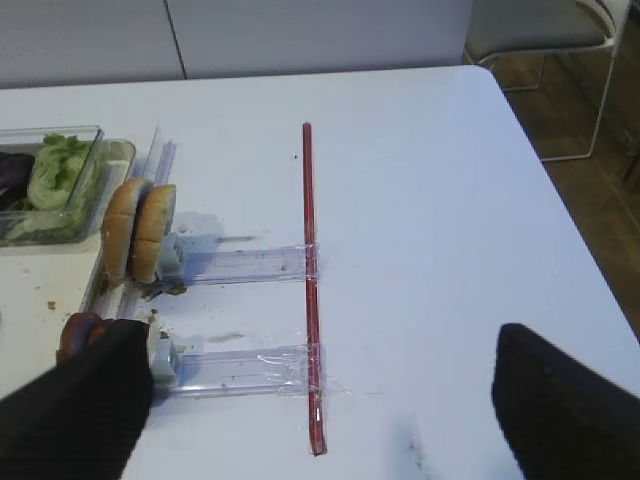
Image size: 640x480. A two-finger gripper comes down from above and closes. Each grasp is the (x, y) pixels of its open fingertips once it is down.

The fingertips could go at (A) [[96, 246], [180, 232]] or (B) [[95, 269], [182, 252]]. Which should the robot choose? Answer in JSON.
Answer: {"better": "A", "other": "slips"}

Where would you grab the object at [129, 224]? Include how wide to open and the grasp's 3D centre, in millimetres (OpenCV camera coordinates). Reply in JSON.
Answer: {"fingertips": [[90, 238], [192, 211]], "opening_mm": 83, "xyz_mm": [-153, 0, 416]}

